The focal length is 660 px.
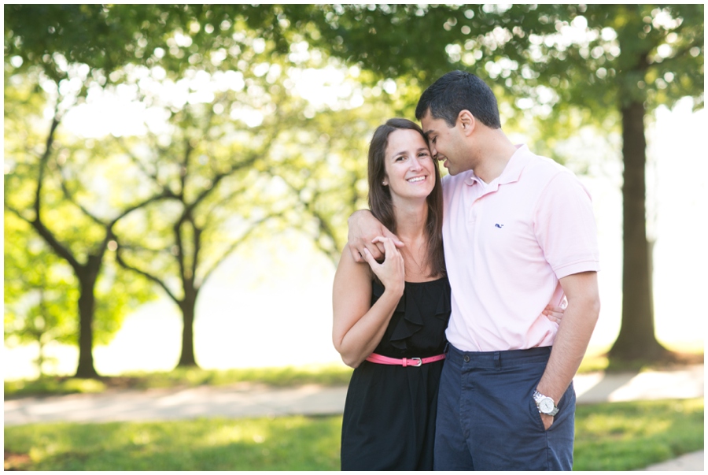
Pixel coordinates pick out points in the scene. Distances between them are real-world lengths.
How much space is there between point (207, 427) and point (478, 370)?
5476mm

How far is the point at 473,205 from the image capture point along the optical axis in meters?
3.08

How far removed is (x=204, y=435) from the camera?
24.0 ft

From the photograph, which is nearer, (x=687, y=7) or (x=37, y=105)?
(x=687, y=7)

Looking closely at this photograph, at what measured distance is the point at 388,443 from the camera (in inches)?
127

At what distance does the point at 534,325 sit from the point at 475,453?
2.05 ft

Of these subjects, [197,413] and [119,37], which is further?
[197,413]

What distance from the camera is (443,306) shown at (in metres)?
3.24

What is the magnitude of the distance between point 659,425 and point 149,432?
5528 millimetres

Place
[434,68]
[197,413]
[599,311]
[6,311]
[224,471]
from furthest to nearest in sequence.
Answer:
[6,311]
[197,413]
[434,68]
[224,471]
[599,311]

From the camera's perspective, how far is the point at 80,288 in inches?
568

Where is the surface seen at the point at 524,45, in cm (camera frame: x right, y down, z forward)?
(191, -215, 742)

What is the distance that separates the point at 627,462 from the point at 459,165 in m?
3.81

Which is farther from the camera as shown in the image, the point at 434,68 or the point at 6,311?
the point at 6,311

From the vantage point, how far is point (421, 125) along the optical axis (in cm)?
333

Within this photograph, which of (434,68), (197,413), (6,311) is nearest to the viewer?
(434,68)

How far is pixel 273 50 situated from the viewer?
7.66 m

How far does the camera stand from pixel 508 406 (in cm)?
287

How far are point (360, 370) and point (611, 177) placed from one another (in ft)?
51.7

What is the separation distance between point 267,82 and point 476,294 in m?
11.8

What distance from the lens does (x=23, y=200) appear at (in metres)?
16.0

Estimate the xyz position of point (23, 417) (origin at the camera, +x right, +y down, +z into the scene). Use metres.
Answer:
(-4.81, 2.62, 9.67)

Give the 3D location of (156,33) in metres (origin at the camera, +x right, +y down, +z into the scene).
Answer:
(-2.17, -2.23, 7.26)
